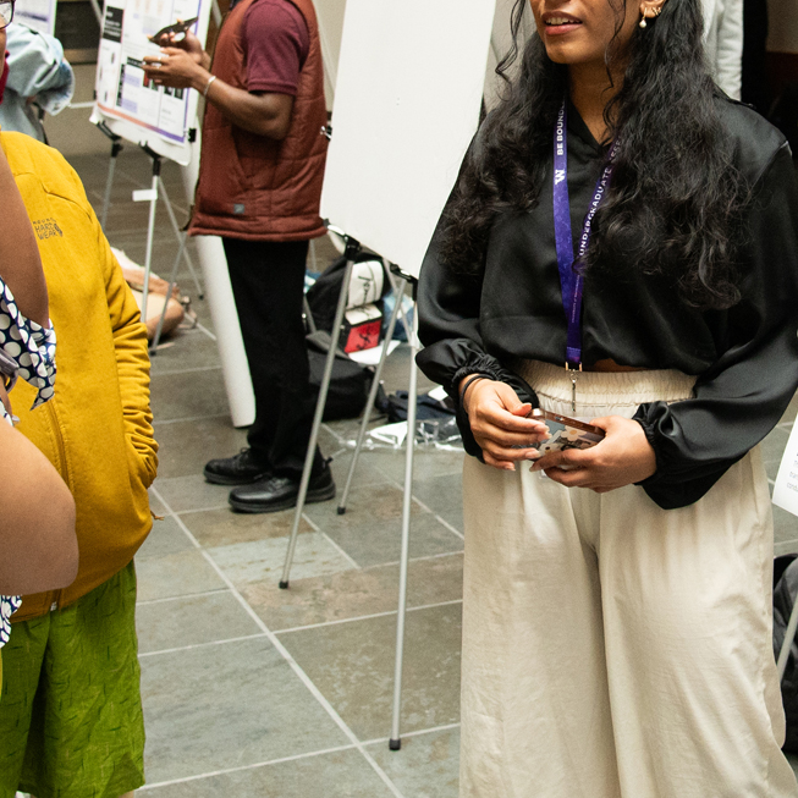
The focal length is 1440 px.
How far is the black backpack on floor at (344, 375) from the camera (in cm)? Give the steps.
Edges: (326, 332), (326, 421)
Actual size ≈ 31.1 cm
Size in the image = 421 - 332 = 89 px
Distance from the camera = focal length × actual size / size in the image = 1440 × 31.1 / 89 = 503.2 cm
